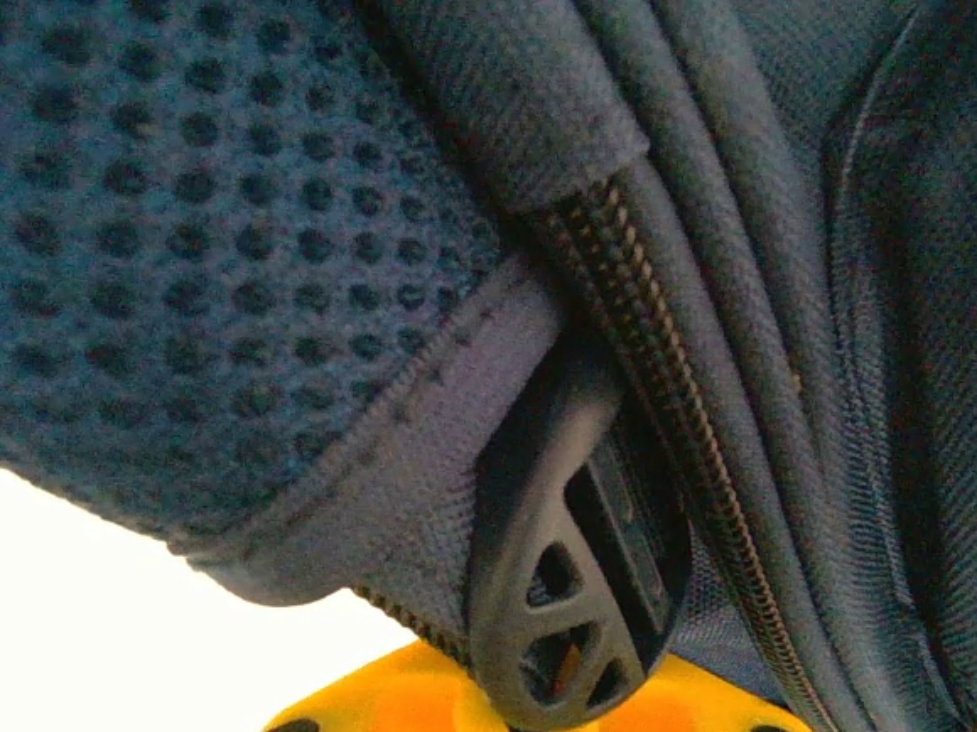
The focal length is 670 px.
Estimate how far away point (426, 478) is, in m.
0.061
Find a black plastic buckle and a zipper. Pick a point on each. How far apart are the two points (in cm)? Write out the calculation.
Black plastic buckle: at (579, 574), depth ~ 6.9 cm
Zipper: at (586, 235), depth ~ 6.1 cm
Gap in the image plane ~ 3.3 cm
Depth gap = 6.9 - 6.1 = 0.8 cm
Distance = sqrt(gap in the image plane**2 + depth gap**2) = sqrt(3.3**2 + 0.8**2) = 3.4 cm
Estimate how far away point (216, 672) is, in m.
0.143
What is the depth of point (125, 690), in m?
0.134
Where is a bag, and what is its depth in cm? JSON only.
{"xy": [291, 355], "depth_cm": 5.3}
